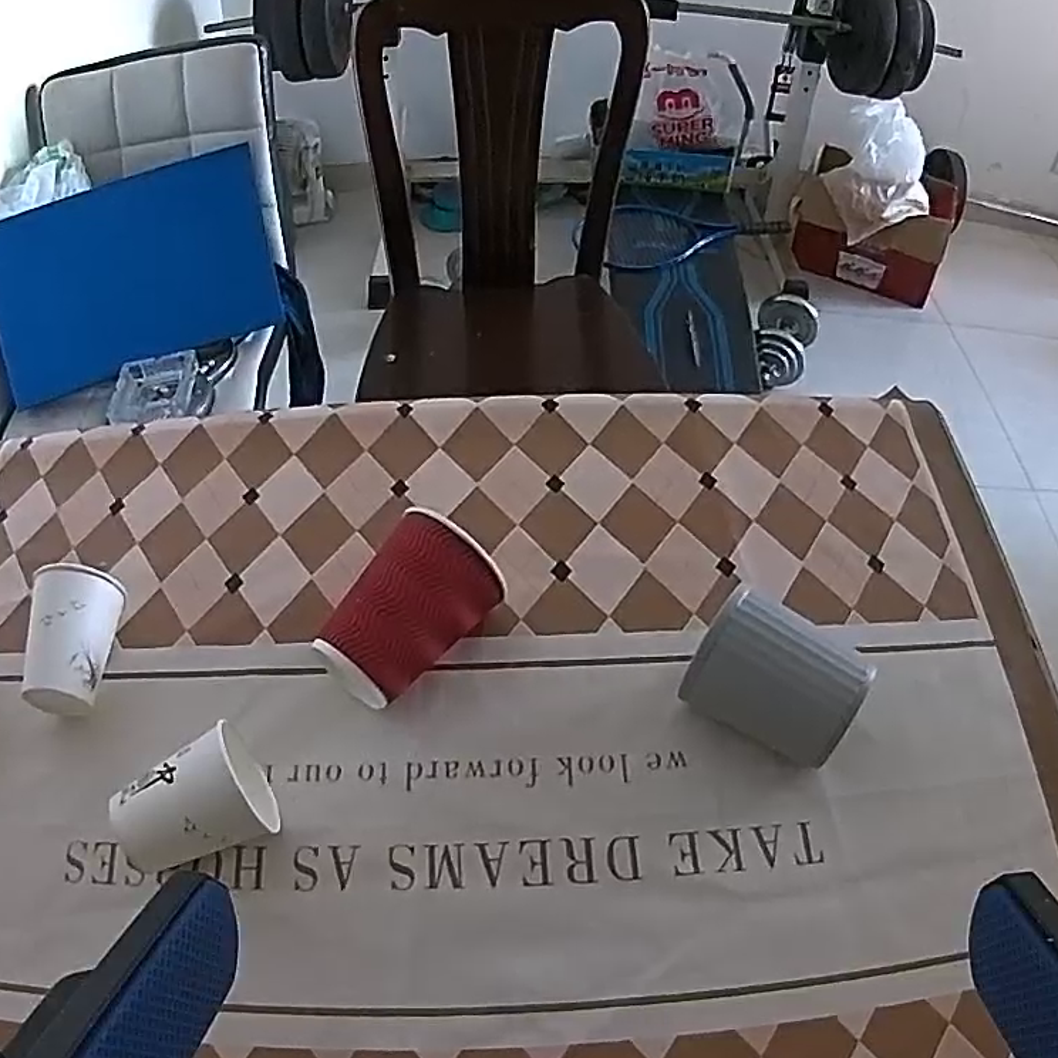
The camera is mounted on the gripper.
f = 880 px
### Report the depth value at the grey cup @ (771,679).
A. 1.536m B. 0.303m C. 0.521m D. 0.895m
C

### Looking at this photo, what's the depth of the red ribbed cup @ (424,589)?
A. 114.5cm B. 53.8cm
B

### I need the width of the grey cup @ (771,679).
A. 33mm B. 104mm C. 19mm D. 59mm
B

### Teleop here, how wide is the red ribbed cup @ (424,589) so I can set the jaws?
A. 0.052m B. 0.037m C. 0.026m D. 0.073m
D

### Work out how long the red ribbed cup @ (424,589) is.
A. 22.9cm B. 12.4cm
B

